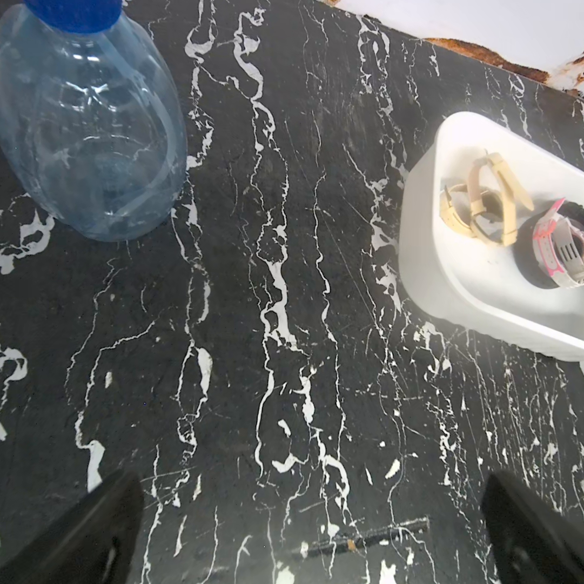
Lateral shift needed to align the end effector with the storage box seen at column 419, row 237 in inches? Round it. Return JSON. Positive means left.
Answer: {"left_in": -3}
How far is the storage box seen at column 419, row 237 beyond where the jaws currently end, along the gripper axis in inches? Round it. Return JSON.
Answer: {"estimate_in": 7}
